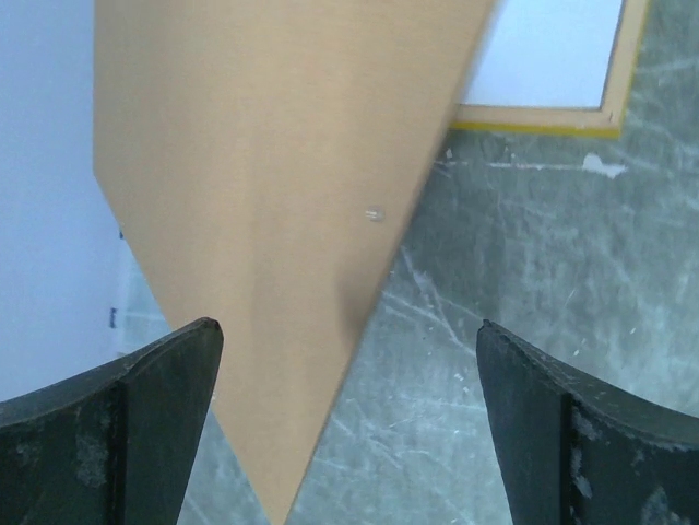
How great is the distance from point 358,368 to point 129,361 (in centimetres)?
38.6

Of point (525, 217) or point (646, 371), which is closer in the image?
point (646, 371)

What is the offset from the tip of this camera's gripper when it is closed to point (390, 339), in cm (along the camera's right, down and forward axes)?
(4.1, 5.6, 30.9)

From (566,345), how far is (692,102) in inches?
8.18

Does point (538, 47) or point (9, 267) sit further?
point (9, 267)

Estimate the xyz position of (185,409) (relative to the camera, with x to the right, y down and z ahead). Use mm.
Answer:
(-41, 37, 119)

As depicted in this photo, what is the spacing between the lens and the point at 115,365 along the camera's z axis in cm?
9.9

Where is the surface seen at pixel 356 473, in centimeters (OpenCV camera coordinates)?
(0.7, 20.9, 46.6)

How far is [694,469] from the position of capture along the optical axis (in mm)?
49

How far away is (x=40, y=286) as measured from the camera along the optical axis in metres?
0.590

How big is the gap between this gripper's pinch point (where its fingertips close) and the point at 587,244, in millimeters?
298

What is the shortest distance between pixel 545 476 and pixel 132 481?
8.0 centimetres

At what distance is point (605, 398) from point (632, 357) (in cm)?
32.3

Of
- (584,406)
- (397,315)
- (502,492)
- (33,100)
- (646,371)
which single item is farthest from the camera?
(33,100)

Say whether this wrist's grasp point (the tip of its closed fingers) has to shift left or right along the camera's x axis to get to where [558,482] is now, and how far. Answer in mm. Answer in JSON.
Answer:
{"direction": "right", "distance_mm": 38}

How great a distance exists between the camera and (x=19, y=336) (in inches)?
22.75

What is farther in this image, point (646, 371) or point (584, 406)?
point (646, 371)

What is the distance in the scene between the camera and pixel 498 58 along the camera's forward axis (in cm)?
42.6

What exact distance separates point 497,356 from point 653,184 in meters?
0.315

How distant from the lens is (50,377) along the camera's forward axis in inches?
24.20

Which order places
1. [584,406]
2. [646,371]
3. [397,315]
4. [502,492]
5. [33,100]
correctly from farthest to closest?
1. [33,100]
2. [397,315]
3. [502,492]
4. [646,371]
5. [584,406]

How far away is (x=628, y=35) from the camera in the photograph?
1.182ft

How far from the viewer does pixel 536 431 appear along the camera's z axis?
0.306 feet

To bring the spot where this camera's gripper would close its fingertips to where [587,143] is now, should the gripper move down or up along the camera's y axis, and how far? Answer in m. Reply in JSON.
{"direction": "up", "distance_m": 0.116}

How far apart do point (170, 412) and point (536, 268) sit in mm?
348

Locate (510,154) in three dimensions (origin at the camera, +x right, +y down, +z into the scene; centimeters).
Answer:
(14.3, -9.5, 41.3)

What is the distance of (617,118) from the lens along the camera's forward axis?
0.355 metres
